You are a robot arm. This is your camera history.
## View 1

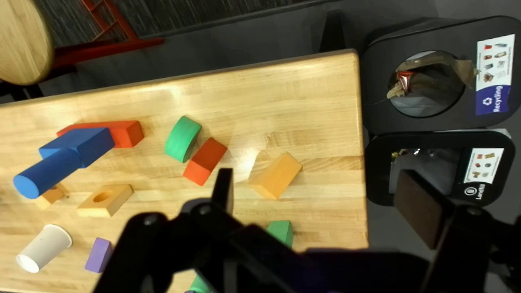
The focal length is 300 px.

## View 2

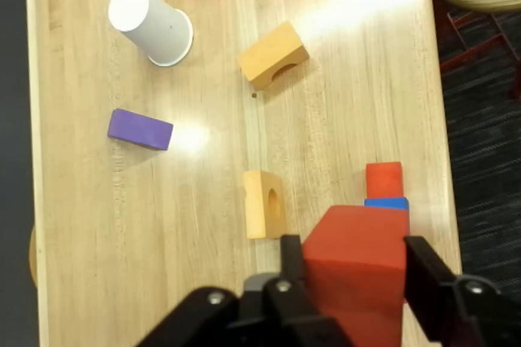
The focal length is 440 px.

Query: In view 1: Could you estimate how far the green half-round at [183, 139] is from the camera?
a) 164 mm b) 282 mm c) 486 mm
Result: c
